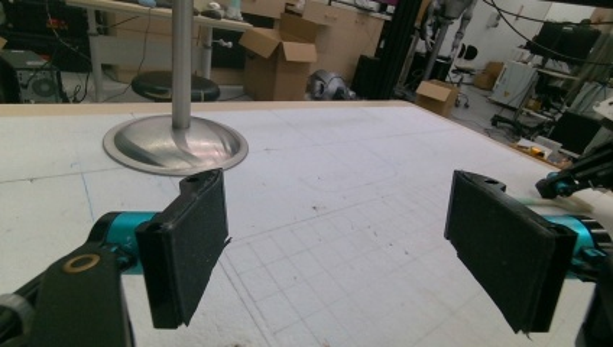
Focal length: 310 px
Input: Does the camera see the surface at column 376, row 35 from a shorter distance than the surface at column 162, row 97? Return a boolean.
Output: false
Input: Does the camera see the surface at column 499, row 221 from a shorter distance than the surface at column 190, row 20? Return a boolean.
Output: true
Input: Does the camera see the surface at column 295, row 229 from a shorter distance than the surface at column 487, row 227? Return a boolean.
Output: false
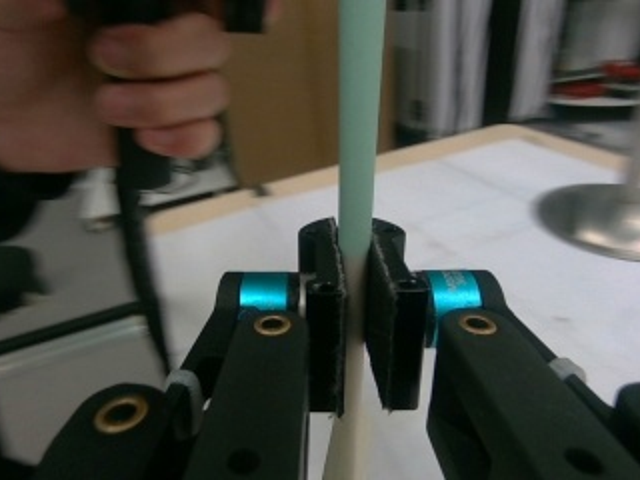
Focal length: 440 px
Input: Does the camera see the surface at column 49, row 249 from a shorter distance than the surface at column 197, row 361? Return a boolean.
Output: false
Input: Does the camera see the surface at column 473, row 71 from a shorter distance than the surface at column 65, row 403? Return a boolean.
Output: false
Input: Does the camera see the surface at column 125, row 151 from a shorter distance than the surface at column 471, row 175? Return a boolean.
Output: true
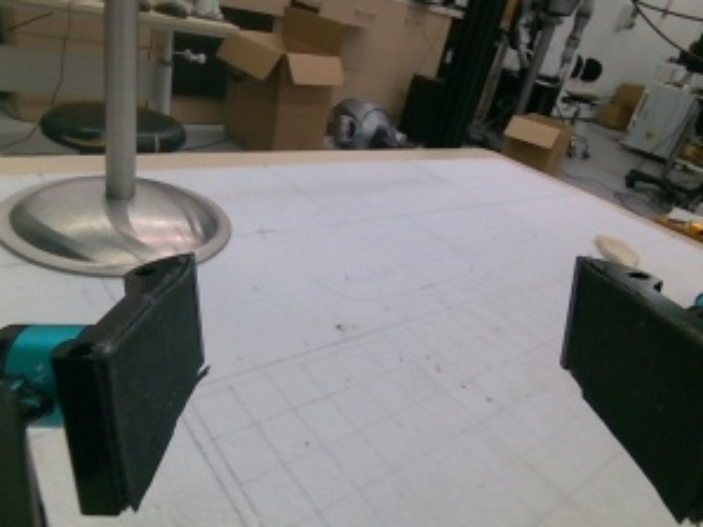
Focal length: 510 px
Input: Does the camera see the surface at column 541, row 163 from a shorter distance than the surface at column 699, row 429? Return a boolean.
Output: false
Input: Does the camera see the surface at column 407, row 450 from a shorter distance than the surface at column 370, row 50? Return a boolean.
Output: true
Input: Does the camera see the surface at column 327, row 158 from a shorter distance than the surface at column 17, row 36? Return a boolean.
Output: true
